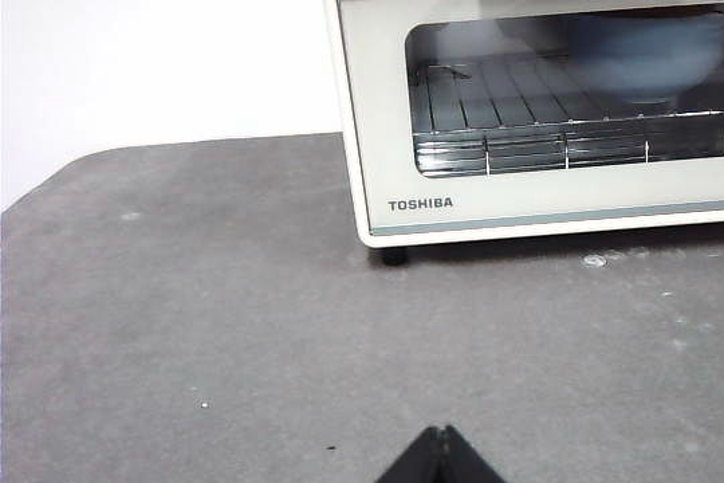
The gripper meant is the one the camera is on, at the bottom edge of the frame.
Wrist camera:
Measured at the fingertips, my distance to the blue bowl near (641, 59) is 0.315 m.
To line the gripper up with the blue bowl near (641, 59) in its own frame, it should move 0.116 m right and 0.090 m up.
